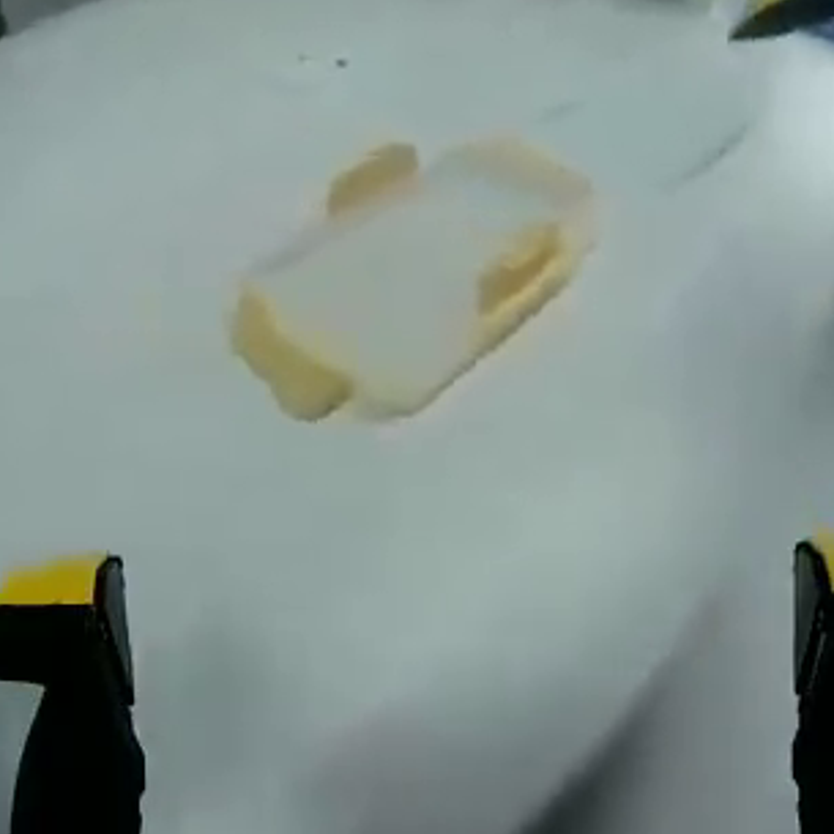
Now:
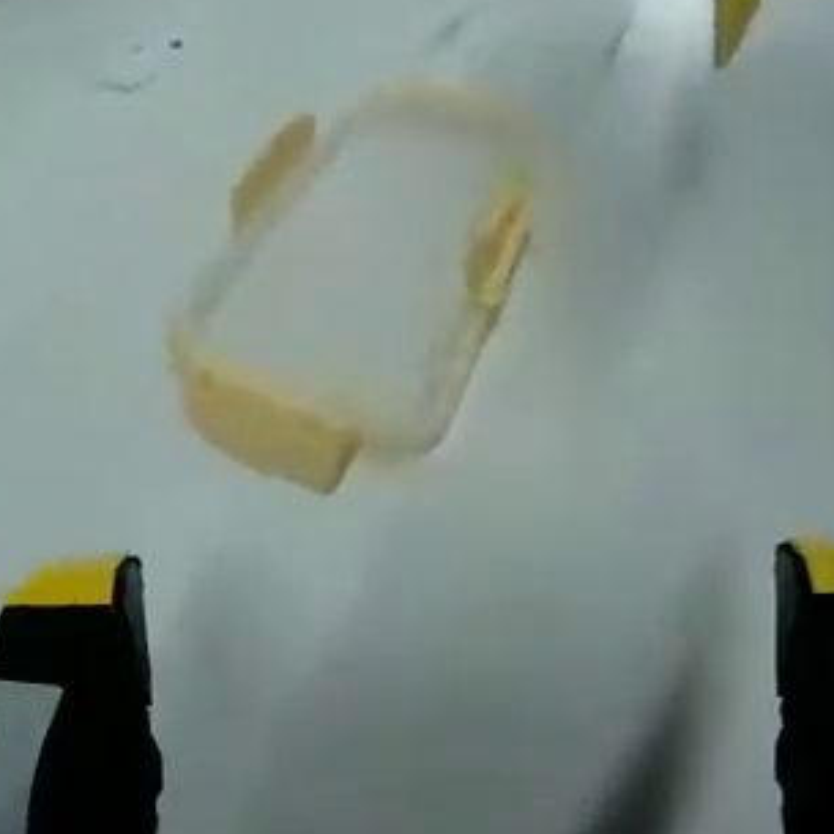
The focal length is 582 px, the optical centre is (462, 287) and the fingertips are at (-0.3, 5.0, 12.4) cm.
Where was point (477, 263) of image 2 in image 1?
[494, 291]
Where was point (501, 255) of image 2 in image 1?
[522, 289]
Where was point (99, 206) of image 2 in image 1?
[231, 170]
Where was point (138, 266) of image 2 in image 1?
[241, 222]
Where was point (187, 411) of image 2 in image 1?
[231, 332]
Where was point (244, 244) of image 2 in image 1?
[329, 230]
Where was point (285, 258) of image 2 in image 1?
[353, 249]
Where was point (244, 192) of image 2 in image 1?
[341, 189]
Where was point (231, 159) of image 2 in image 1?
[339, 161]
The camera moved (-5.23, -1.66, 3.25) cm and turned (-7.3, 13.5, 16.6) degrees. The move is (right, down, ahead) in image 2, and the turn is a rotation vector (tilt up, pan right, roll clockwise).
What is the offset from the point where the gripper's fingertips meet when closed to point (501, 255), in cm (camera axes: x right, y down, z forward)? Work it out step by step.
Match in image 1: (522, 289)
Lens distortion: small
With the camera's turn undone = (522, 289) rotated by (7.3, -13.5, -16.6) degrees = (373, 218)
Shift in x = 373 - 501 = -128 px
Pixels from centre = 373 - 462 = -89 px
Depth = (focal length * move right - pixels from centre * move ahead) / shift = (582 * (-5.23) - (-89) * 3.25) / (-128) = (-3043.86 - (-289.25)) / (-128) = -2754.61 / (-128) = 21.5 cm
Right of the camera = (x - centre x) * depth / focal length = (501 - 462) * 21.5 / 582 = 1.4 cm
Down from the camera = (y - centre y) * depth / focal length = (255 - 287) * 21.5 / 582 = -1.2 cm
Offset = (right, down, depth) - fingertips = (1.4, -1.2, 21.5) - (-0.3, 5.0, 12.4) = (1.7, -6.2, 9.1) cm
Between the fingers? no
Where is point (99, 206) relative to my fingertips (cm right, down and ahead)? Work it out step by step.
Match in image 1: (231, 170)
Lens distortion: too large to triangulate
Depth by eye ≈ 24.8 cm
Right of the camera ≈ -18.1 cm
Down from the camera ≈ -4.0 cm
Offset = (right, down, depth) - fingertips = (-18.1, -4.0, 24.8) - (-0.3, 5.0, 12.4) = (-17.8, -9.0, 12.4) cm
Between the fingers? no
